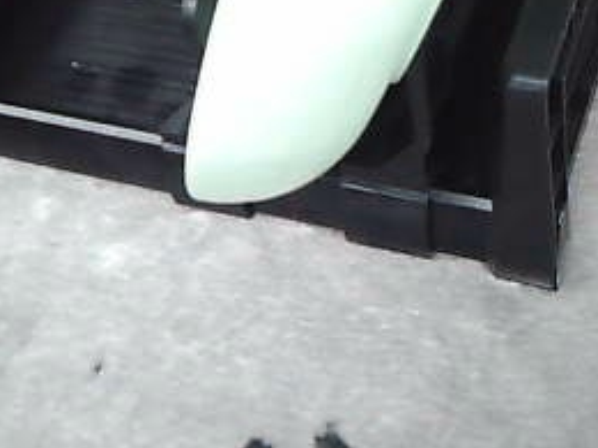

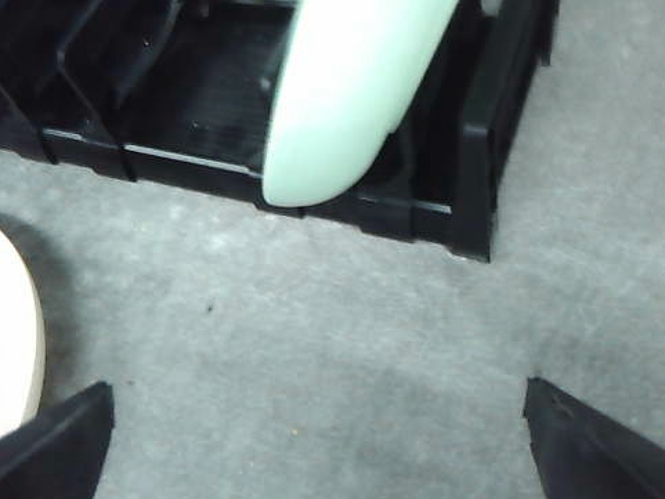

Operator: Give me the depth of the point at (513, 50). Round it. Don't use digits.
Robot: Twenty centimetres.
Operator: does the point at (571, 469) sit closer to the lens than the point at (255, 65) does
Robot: Yes.
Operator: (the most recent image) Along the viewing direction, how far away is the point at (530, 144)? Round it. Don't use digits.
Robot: Twenty-eight centimetres.
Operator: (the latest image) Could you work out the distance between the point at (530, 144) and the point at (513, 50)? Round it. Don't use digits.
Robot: Eight centimetres.
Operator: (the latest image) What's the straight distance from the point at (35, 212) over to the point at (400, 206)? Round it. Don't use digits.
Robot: Nineteen centimetres.
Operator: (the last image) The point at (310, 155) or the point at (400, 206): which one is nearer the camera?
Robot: The point at (310, 155).
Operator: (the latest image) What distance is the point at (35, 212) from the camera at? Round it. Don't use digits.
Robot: Thirty-two centimetres.
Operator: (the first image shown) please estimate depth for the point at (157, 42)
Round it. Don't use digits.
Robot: Thirty-two centimetres.
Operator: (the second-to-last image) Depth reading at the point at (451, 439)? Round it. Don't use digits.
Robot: Twenty-four centimetres.
